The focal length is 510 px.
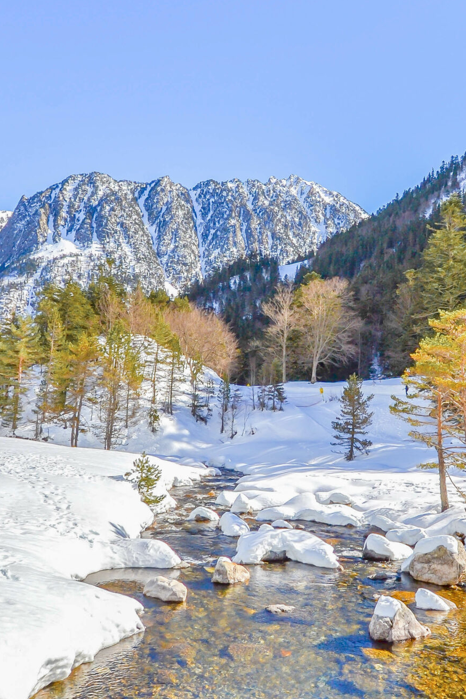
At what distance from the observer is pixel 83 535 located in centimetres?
1614

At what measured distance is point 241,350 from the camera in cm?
7762

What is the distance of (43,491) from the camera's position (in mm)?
20406

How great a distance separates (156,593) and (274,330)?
49.6 m

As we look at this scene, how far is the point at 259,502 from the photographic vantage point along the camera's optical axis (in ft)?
81.4

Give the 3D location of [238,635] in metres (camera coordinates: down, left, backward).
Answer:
(5.91, -0.20, -11.04)

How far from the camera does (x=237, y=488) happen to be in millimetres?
30077

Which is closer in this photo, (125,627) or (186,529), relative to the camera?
(125,627)

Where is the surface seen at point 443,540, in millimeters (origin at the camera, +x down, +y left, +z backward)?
(5751, -6399, -15063)

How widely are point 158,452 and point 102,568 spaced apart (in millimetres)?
32080

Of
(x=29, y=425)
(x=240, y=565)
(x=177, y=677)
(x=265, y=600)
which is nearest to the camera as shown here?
(x=177, y=677)

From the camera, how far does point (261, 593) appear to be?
1378cm

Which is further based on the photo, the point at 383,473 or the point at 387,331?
the point at 387,331

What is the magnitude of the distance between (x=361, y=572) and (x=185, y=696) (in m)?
8.29

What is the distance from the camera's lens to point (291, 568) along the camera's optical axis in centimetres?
1602

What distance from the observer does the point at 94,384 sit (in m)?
47.1

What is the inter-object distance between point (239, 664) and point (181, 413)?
44.4m

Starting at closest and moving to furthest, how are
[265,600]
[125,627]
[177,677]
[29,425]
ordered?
[177,677] → [125,627] → [265,600] → [29,425]

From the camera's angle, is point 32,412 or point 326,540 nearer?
point 326,540

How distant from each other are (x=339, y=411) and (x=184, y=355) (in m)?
21.1

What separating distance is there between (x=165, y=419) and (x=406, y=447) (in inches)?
927

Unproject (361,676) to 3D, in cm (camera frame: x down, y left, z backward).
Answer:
(585, -237, -930)

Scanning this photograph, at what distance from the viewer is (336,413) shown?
4700 centimetres
